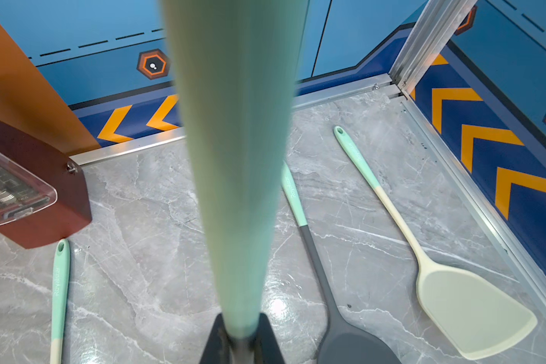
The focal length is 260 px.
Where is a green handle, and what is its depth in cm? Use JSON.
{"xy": [343, 138], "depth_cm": 42.4}
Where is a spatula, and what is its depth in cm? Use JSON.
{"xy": [484, 322], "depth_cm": 28.4}
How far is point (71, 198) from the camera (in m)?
0.347
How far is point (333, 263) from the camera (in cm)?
34.6
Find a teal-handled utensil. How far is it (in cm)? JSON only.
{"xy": [62, 256], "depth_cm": 34.4}
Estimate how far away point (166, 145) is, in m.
0.435
